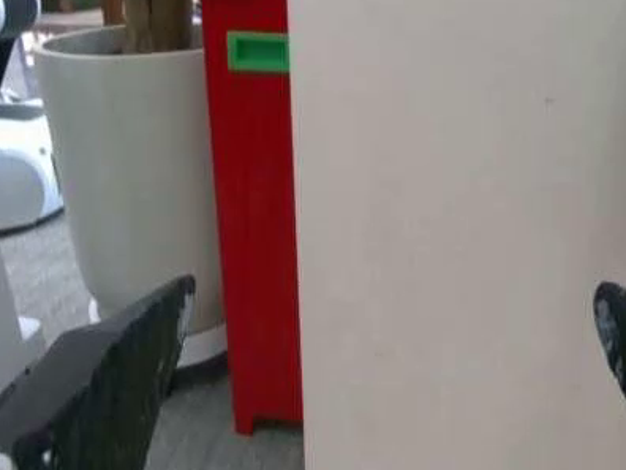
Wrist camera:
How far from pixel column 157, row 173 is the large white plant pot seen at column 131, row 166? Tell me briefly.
~4.0 centimetres
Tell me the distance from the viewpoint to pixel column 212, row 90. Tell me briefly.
Roughly 76.1 centimetres.
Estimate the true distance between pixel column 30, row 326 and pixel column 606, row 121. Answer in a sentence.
It comes to 103.2 centimetres.
